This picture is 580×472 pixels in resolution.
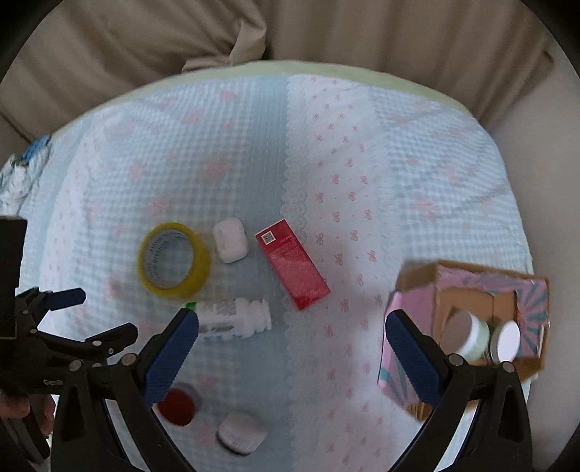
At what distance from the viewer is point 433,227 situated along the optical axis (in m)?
0.287

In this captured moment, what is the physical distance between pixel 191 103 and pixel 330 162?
0.314 metres

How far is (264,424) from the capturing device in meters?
0.211

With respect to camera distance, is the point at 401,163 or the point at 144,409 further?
the point at 401,163

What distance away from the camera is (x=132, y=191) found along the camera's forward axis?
0.294 m

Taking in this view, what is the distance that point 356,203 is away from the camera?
0.294 metres

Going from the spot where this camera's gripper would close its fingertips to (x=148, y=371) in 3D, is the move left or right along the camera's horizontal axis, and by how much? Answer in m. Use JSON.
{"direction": "left", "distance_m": 0.052}

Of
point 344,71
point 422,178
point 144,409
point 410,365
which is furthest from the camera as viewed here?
point 344,71

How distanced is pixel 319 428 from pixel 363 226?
276mm

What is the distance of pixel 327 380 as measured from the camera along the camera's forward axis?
23.2 centimetres

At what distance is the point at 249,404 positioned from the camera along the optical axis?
0.220 meters

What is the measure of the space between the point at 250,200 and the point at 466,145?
47.8cm

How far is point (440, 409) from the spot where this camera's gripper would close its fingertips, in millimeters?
99

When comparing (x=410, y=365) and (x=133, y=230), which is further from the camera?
(x=133, y=230)

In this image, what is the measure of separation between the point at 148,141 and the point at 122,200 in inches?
5.11

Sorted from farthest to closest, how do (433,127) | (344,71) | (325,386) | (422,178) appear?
(344,71), (433,127), (422,178), (325,386)

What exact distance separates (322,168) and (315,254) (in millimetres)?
130

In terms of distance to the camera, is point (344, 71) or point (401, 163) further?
point (344, 71)

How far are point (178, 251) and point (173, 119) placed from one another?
27.8 cm

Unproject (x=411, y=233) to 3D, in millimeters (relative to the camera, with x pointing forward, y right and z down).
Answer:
(284, 174, -20)

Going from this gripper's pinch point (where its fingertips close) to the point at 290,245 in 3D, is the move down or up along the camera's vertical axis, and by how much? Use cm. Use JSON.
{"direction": "up", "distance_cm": 3.8}

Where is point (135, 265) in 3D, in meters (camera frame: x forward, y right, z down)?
(0.261, -0.222, 0.027)

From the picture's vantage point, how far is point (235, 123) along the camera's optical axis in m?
0.333

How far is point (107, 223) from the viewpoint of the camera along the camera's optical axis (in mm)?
276

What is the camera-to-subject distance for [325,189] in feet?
0.981

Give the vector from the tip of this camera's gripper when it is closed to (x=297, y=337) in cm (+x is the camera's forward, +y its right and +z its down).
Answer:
(11.8, 0.8, 7.0)

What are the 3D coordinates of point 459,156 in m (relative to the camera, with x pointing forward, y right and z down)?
(0.329, 0.348, -0.186)
